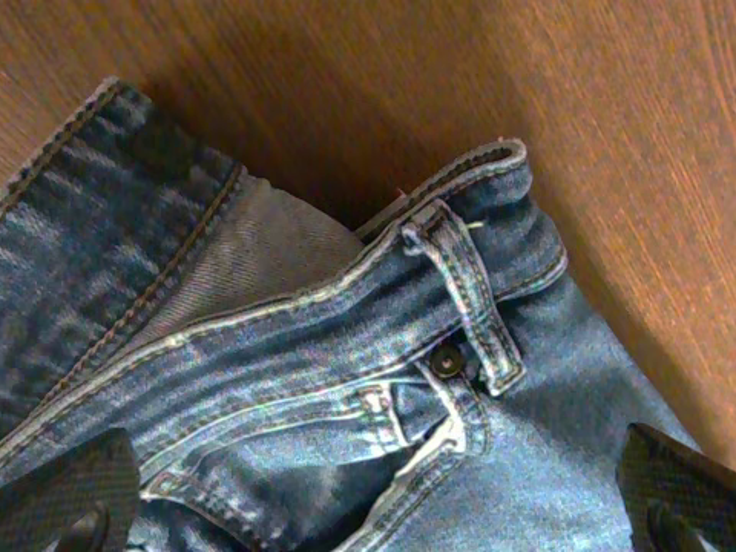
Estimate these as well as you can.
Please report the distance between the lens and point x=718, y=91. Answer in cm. 16.2
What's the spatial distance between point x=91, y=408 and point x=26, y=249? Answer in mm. 47
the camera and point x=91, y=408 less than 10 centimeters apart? no
